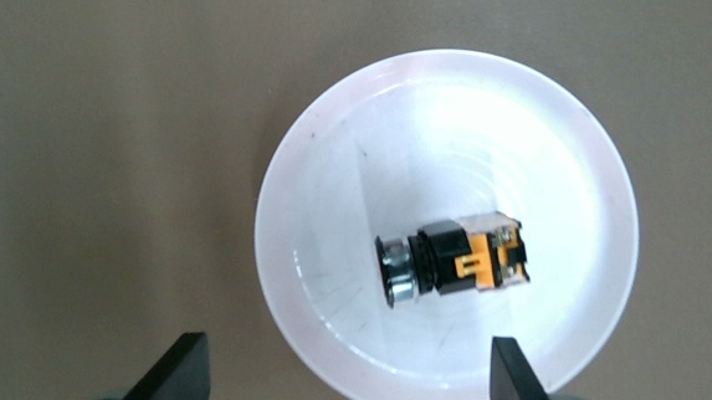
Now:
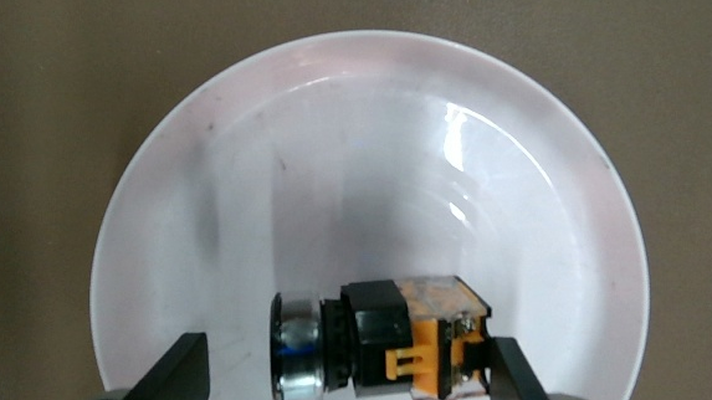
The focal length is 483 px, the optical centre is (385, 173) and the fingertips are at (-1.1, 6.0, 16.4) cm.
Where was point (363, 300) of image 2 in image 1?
[434, 231]
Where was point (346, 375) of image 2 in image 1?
[431, 281]
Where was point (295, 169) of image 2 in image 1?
[373, 154]
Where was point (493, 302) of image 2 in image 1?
[522, 220]
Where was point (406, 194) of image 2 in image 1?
[453, 159]
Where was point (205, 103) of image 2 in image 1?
[310, 119]
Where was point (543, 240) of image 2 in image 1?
[555, 176]
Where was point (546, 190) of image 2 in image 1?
[551, 140]
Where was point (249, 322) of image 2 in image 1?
[357, 265]
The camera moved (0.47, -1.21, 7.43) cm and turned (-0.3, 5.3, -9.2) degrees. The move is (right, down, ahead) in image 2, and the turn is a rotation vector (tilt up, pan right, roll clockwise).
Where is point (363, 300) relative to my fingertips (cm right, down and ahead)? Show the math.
Match in image 1: (434, 231)
Lens distortion: small
With the camera's turn undone = (434, 231) rotated by (0.3, -5.3, 9.2) degrees = (380, 232)
Parallax in y = 232 - 300 = -68 px
Pixels from centre = 232 - 173 = 59 px
Depth = (focal length * move down - pixels from centre * move ahead) / parallax = (483 * (-1.21) - 59 * 7.43) / (-68) = (-584.43 - 438.37) / (-68) = -1022.8 / (-68) = 15.0 cm
Right of the camera = (x - centre x) * depth / focal length = (363 - 385) * 15.0 / 483 = -0.7 cm
Down from the camera = (y - centre y) * depth / focal length = (300 - 173) * 15.0 / 483 = 3.9 cm
From the fingertips = (right, down, depth) - fingertips = (-0.7, 3.9, 15.0) - (-1.1, 6.0, 16.4) = (0.4, -2.1, -1.4) cm
Would closing now pinch that exact spot? no
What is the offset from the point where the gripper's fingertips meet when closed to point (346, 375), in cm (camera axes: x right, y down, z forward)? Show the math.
Match in image 1: (431, 281)
Lens distortion: small
With the camera's turn undone = (431, 281) rotated by (0.3, -5.3, 9.2) degrees = (369, 280)
Parallax in y = 280 - 375 = -95 px
Pixels from centre = 280 - 173 = 107 px
Depth = (focal length * move down - pixels from centre * move ahead) / parallax = (483 * (-1.21) - 107 * 7.43) / (-95) = (-584.43 - 795.01) / (-95) = -1379.44 / (-95) = 14.5 cm
Right of the camera = (x - centre x) * depth / focal length = (346 - 385) * 14.5 / 483 = -1.2 cm
Down from the camera = (y - centre y) * depth / focal length = (375 - 173) * 14.5 / 483 = 6.1 cm
From the fingertips = (right, down, depth) - fingertips = (-1.2, 6.1, 14.5) - (-1.1, 6.0, 16.4) = (-0.1, 0.1, -1.9) cm
Would closing now pinch that exact spot? yes
